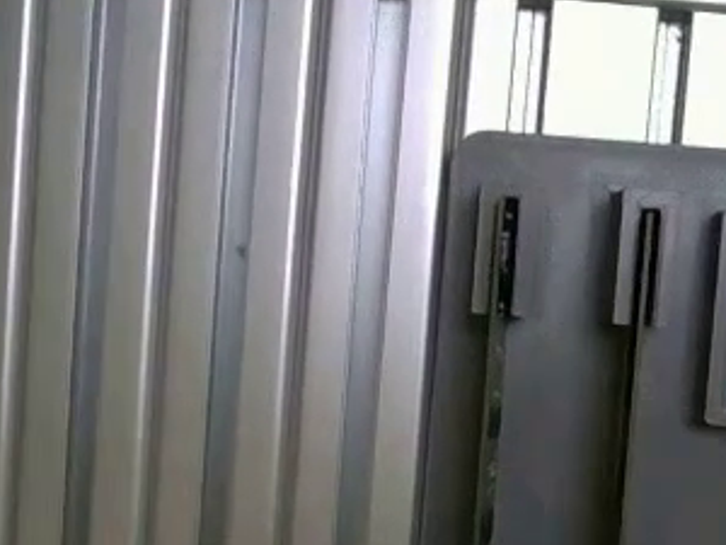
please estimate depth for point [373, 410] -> The distance between the camera and point [373, 410] comes out to 27.7cm.
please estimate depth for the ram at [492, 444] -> The distance between the camera and the ram at [492, 444] comes out to 25.3cm.
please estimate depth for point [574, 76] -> The distance between the camera and point [574, 76] comes out to 26.8cm.
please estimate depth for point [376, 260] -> The distance between the camera and point [376, 260] comes out to 27.8cm.
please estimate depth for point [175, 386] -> The distance between the camera and point [175, 386] comes out to 28.3cm.
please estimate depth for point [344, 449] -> The distance between the camera and point [344, 449] comes out to 27.7cm.
